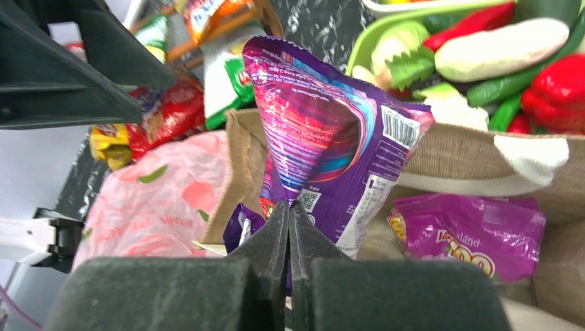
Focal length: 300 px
**Depth to the spot at pixel (256,75), please.**
Roughly 13.5 centimetres.

**How far away does the spot at pixel (180,223) sit from the point where this was shot?**
Roughly 47.8 centimetres.

**Please tell me the depth of the spot at pixel (169,196) as seen from the camera.**
Roughly 47.0 centimetres.

**I'd like the distance from the camera to the spot at pixel (547,178).**
Roughly 19.3 centimetres.

**Find the depth of the spot at pixel (400,18).**
Roughly 46.2 centimetres.

**Depth-wise, which is further back, the spot at pixel (308,120) or the spot at pixel (18,149)?**
The spot at pixel (18,149).

